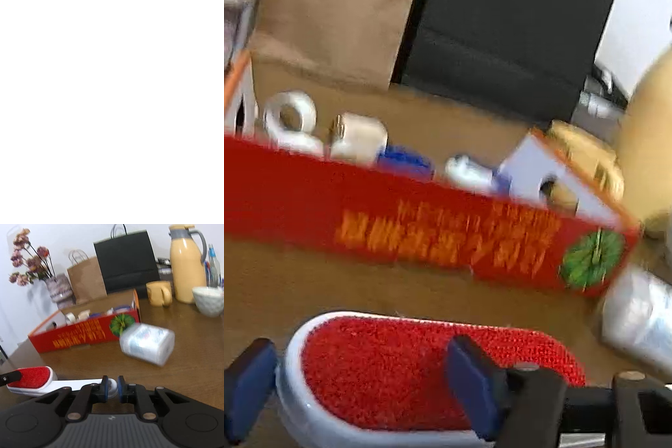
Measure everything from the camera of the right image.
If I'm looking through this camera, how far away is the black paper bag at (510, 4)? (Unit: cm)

I'd estimate 59.8 centimeters.

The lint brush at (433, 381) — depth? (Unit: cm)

Its depth is about 15.0 centimeters.

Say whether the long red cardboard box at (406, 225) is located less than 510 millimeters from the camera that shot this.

yes

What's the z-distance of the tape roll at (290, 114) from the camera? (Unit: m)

The camera is 0.434 meters from the tape roll at (290, 114).

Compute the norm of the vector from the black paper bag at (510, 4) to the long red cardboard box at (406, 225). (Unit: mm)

Best guess: 427 millimeters.

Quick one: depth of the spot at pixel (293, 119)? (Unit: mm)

Close to 437 millimeters.

